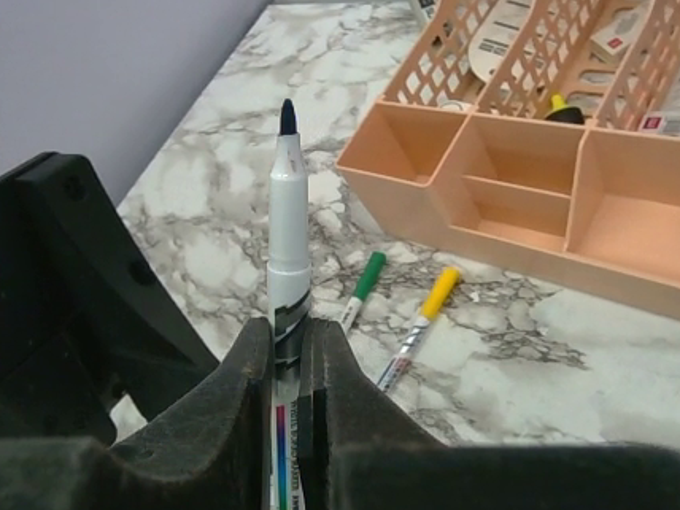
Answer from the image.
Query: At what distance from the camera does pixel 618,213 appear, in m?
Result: Around 0.398 meters.
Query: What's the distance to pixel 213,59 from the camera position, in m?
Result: Around 0.808 meters.
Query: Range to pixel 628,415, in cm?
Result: Around 35.8 centimeters.
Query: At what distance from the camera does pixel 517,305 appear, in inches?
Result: Around 16.8 inches.
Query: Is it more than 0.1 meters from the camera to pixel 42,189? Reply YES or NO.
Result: YES.
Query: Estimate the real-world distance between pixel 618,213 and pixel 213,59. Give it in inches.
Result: Around 22.8 inches.
